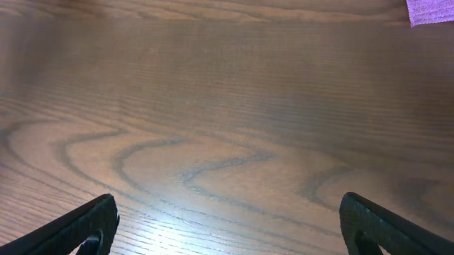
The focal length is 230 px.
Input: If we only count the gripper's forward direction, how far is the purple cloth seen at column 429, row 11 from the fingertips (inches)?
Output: 8.5 in
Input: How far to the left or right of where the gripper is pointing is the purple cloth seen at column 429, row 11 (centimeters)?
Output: Right: 22.8 cm
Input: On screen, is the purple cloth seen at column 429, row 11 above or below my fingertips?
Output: Above
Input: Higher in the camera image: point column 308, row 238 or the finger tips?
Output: The finger tips
